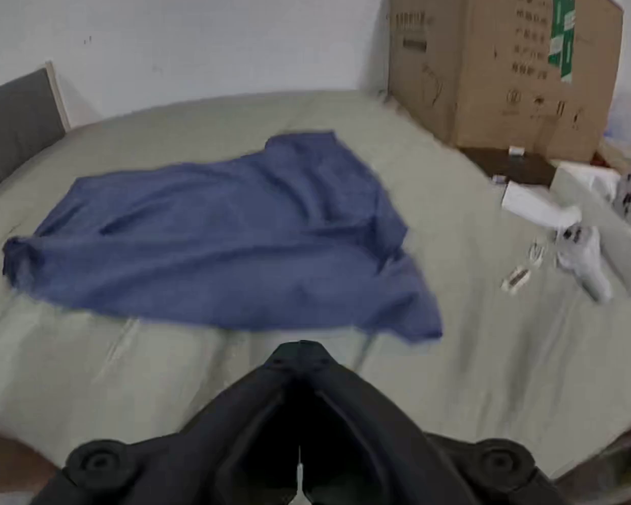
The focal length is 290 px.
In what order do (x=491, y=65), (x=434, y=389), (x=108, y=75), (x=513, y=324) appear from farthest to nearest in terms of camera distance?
(x=108, y=75) → (x=491, y=65) → (x=513, y=324) → (x=434, y=389)

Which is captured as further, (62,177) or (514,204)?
(62,177)

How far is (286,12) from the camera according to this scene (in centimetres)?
80.4

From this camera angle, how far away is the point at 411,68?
2.383 feet

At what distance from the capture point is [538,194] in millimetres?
428

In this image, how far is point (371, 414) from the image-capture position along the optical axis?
6.8 centimetres

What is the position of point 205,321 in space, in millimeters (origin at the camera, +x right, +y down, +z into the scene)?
(-104, 68, 260)

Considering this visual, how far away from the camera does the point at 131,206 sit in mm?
395

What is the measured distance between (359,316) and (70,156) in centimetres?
97.1

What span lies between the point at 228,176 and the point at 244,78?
0.768 meters

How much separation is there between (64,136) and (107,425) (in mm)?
1360

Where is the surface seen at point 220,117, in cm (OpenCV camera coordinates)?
(-28.3, -40.2, 76.7)

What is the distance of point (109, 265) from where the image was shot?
300 millimetres

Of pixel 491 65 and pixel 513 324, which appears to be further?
pixel 491 65

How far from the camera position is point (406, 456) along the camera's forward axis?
52 millimetres

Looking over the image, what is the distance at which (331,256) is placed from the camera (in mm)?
310

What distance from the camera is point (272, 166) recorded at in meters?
0.453

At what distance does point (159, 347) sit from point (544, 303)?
1.344 feet

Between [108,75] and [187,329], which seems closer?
[187,329]

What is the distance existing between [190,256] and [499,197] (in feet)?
1.563

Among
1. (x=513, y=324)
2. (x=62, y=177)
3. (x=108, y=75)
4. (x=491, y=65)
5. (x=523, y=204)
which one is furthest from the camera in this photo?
(x=108, y=75)

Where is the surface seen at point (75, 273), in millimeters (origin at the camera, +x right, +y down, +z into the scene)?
(-313, 35, 292)

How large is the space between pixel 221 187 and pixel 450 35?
22.57 inches
